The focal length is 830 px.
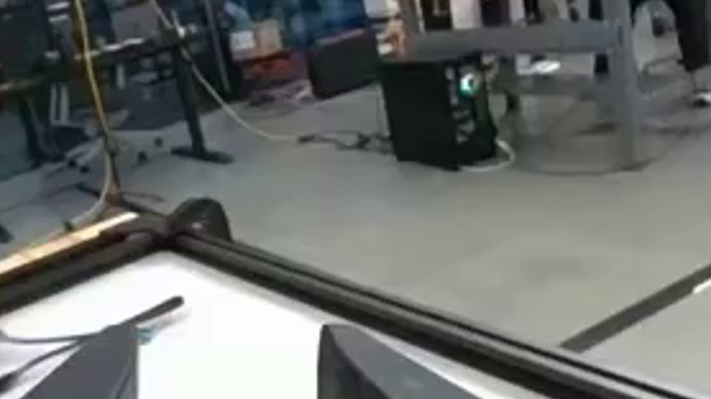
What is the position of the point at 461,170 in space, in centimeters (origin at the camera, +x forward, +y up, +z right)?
(392.2, 12.7, 44.4)

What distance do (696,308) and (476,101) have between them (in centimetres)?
159.8

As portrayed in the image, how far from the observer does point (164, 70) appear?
490.4 cm

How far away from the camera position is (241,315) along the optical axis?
2.058ft

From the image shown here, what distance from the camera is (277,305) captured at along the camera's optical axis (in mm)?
633

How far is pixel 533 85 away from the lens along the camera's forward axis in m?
4.03

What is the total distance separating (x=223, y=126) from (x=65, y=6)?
1404 millimetres

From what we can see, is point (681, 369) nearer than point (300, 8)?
Yes

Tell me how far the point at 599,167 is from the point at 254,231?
1412 millimetres

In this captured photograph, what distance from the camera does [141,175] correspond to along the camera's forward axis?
190.44 inches

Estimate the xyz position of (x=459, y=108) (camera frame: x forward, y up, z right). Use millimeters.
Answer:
(3765, 383, 414)

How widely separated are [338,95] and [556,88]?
198.1 centimetres

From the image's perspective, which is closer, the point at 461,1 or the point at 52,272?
the point at 52,272

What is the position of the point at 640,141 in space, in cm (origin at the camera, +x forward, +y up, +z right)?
(379.7, 23.2, 113.7)

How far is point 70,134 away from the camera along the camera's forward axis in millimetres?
4669

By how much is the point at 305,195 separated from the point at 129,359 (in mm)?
3923

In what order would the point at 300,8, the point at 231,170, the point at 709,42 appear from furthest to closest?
the point at 300,8
the point at 231,170
the point at 709,42

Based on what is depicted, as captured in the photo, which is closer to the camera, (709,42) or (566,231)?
(566,231)

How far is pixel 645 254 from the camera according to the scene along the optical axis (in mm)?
2771

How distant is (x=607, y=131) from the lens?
4.08 m

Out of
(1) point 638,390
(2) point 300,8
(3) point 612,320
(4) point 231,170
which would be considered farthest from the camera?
(2) point 300,8

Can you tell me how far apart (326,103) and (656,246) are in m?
3.13

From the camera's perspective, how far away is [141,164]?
4960mm
